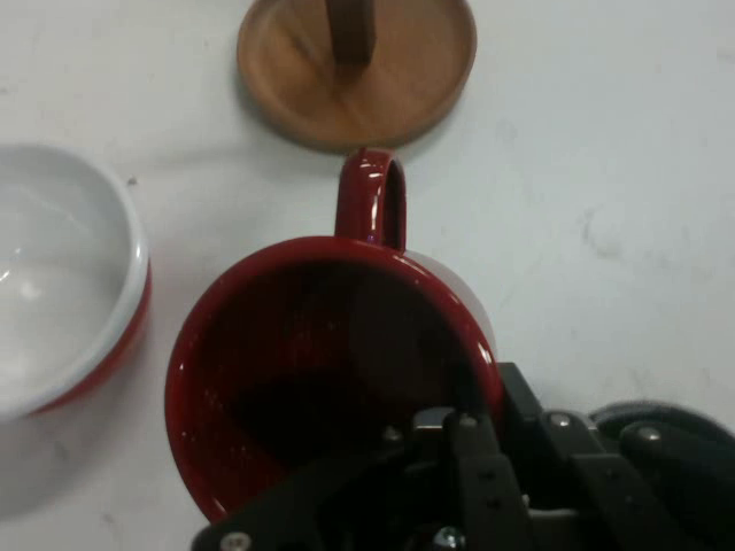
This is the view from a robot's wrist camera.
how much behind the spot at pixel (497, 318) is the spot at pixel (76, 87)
8.2 cm

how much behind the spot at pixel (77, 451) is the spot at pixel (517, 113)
5.9 cm

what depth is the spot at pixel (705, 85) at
41.8 cm

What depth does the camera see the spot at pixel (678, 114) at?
41.1 cm

